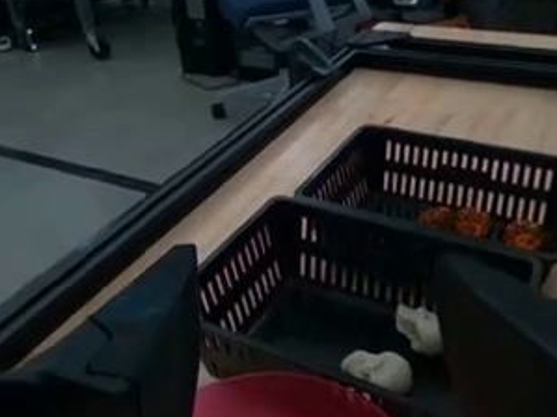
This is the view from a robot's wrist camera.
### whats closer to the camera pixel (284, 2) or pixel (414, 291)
pixel (414, 291)

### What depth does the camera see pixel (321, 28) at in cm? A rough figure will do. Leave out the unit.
206

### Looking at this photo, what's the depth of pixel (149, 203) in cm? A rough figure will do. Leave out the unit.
44

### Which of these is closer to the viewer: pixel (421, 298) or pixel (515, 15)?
pixel (421, 298)

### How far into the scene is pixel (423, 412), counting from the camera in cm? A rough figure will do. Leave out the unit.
24

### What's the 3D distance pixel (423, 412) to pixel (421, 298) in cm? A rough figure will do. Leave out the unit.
11

